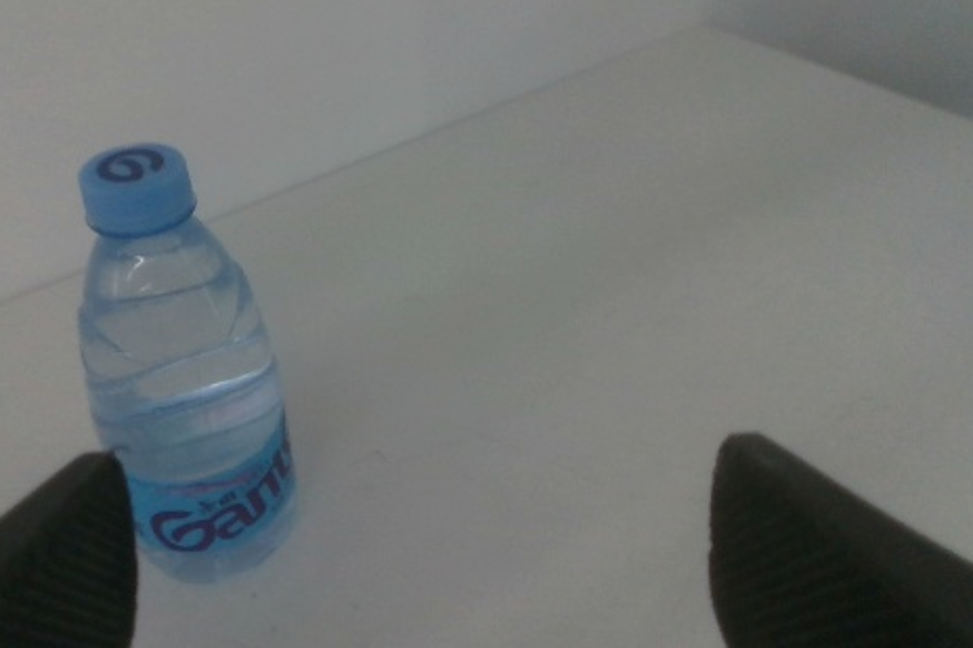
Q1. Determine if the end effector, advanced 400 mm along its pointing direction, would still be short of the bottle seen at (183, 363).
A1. no

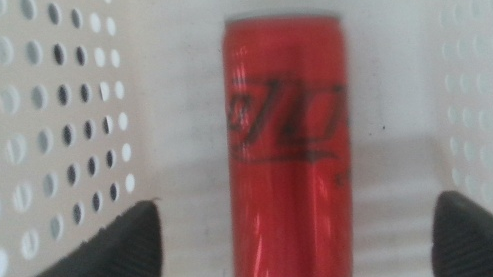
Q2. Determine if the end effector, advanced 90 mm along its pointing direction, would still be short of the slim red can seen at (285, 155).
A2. no

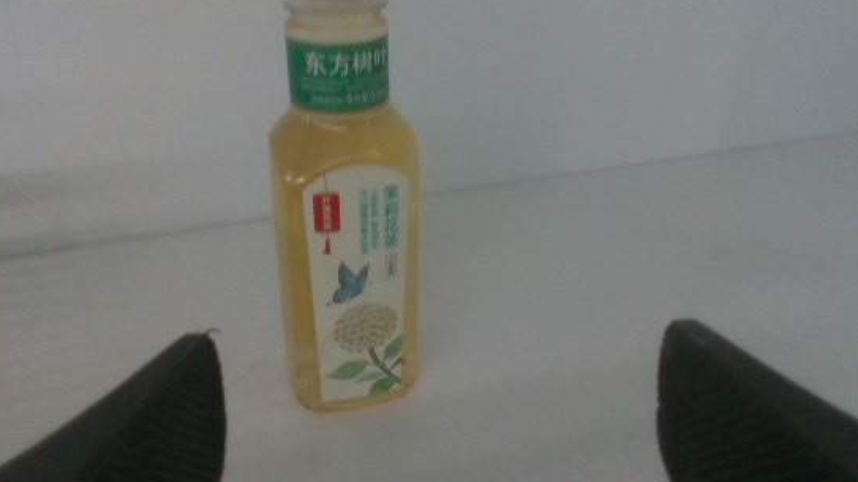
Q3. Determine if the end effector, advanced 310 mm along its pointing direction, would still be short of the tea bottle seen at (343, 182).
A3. no

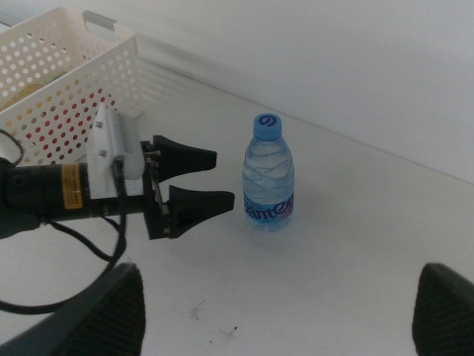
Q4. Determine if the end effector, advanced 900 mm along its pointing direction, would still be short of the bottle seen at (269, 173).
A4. no

